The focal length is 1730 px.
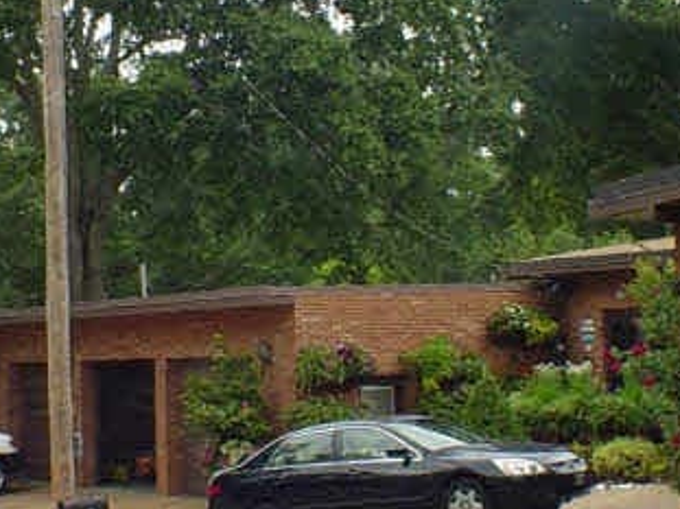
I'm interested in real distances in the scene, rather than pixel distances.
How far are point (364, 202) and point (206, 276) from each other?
2133 cm

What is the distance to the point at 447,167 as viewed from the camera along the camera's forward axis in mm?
39136

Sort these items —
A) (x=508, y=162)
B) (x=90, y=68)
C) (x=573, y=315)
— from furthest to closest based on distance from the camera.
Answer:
1. (x=508, y=162)
2. (x=90, y=68)
3. (x=573, y=315)

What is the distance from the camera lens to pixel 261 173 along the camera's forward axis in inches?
1427

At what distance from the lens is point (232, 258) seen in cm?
5548

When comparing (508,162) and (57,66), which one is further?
(508,162)

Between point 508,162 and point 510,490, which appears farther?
point 508,162

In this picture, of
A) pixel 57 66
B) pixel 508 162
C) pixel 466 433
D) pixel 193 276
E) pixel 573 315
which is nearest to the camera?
pixel 57 66

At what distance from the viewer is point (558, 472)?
19.1 metres

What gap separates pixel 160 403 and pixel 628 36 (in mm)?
15567

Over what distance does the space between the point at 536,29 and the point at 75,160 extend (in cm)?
1109

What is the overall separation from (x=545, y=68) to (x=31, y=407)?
47.6 feet

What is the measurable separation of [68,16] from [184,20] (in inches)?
109

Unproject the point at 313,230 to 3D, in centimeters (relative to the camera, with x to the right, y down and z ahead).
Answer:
(-57, -52, 3726)

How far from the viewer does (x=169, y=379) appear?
29.6 meters

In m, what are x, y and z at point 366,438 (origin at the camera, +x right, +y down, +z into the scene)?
(0.29, 2.07, 19.65)

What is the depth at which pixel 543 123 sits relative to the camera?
1636 inches

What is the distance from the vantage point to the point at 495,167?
4707cm

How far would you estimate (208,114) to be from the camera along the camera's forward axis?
35.0 metres

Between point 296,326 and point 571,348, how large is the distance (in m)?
5.27

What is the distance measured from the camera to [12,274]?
57001 mm

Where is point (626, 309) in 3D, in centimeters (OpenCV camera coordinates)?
(460, 87, 2803)

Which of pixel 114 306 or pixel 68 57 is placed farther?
pixel 68 57
